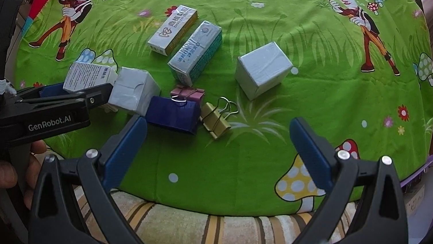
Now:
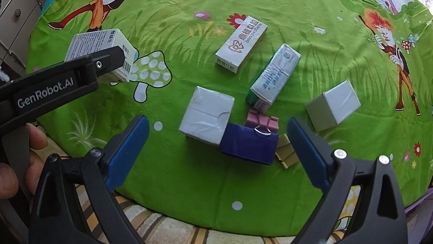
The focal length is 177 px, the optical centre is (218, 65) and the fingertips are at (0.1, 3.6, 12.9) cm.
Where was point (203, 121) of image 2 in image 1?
[124, 93]
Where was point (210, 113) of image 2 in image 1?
[129, 86]
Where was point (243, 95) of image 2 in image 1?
[171, 73]
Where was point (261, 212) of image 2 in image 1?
[197, 185]
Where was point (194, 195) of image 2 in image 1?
[136, 167]
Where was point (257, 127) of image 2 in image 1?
[175, 96]
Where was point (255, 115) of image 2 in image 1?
[180, 89]
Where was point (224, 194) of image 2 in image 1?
[160, 166]
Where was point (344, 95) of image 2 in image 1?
[266, 57]
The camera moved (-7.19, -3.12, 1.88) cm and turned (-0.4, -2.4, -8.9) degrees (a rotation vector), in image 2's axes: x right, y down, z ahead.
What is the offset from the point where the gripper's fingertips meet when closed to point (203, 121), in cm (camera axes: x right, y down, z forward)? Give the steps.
In image 1: (124, 93)
Lens distortion: too large to triangulate
Depth ≈ 13.0 cm
Right of the camera ≈ -1.2 cm
Down from the camera ≈ 4.3 cm
Offset = (right, down, depth) - fingertips = (-1.2, 4.3, 13.0) - (0.1, 3.6, 12.9) = (-1.3, 0.7, 0.1) cm
If I closed now, would that point be between the fingertips? yes
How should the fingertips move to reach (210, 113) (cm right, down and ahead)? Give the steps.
In image 1: (129, 86)
Lens distortion: too large to triangulate
Depth ≈ 13.3 cm
Right of the camera ≈ -0.7 cm
Down from the camera ≈ 3.8 cm
Offset = (right, down, depth) - fingertips = (-0.7, 3.8, 13.3) - (0.1, 3.6, 12.9) = (-0.8, 0.2, 0.4) cm
If I closed now, would that point be between the fingertips? yes
